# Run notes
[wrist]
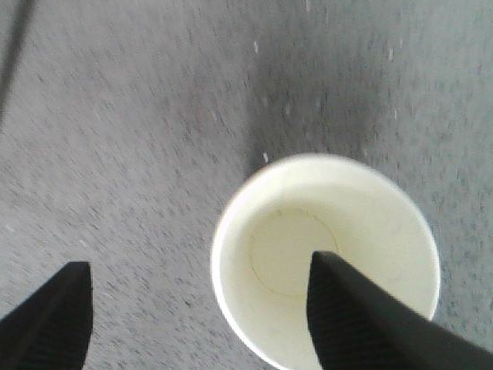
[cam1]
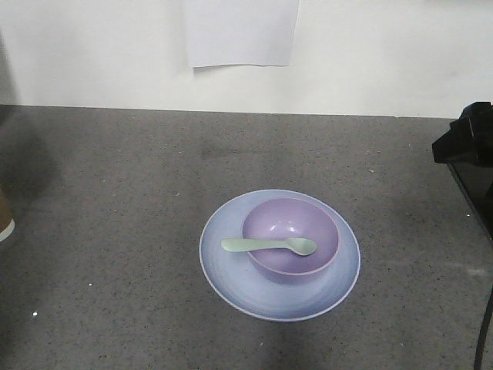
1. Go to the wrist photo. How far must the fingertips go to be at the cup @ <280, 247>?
About 15.9 centimetres
